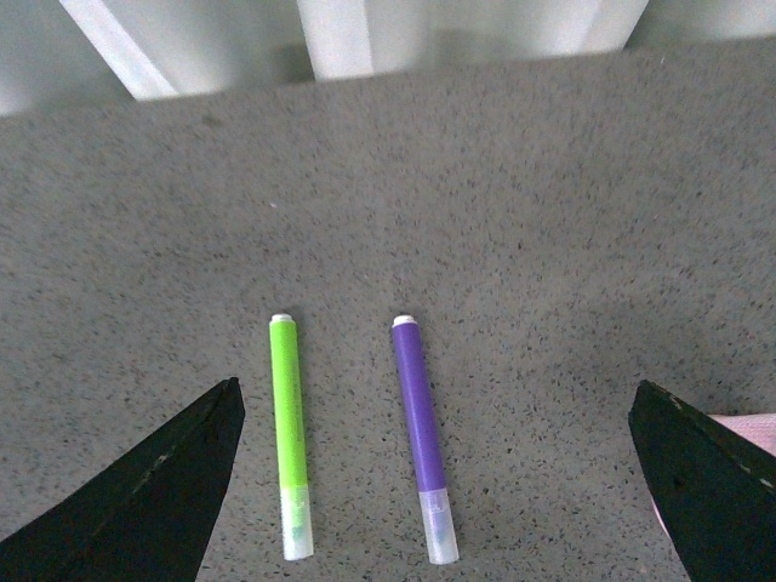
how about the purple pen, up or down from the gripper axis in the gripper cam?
Down.
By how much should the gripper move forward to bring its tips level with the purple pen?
Approx. 10.4 cm.
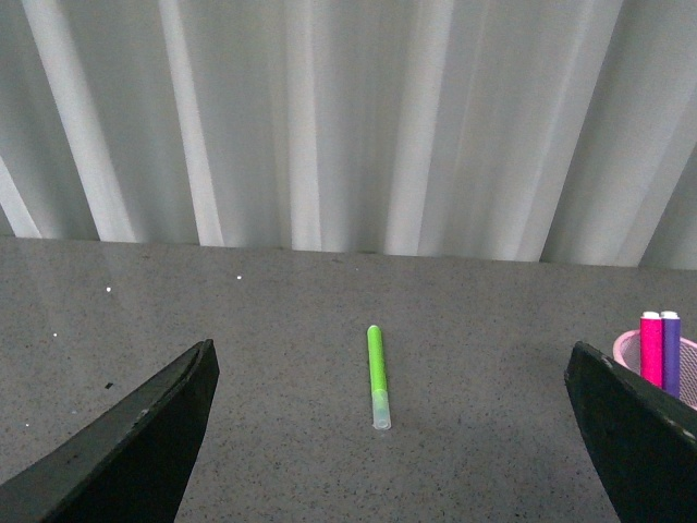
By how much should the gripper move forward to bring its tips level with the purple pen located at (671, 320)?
Approx. 21.8 cm.
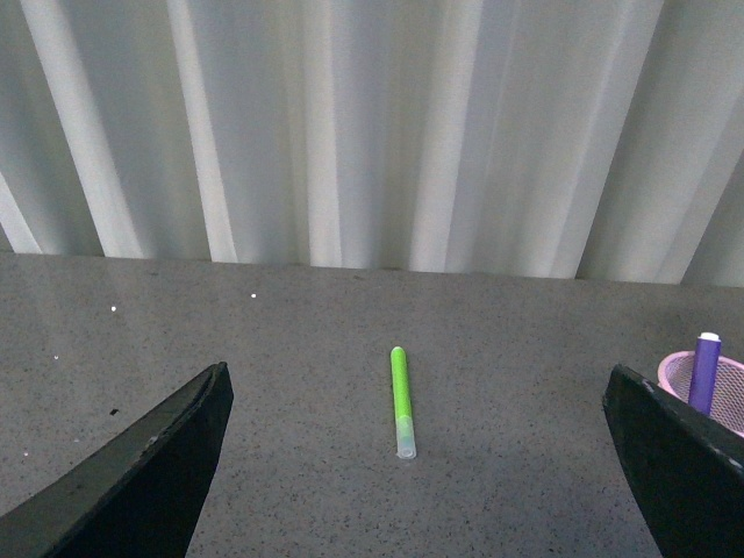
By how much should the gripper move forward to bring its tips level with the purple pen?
Approx. 21.7 cm.
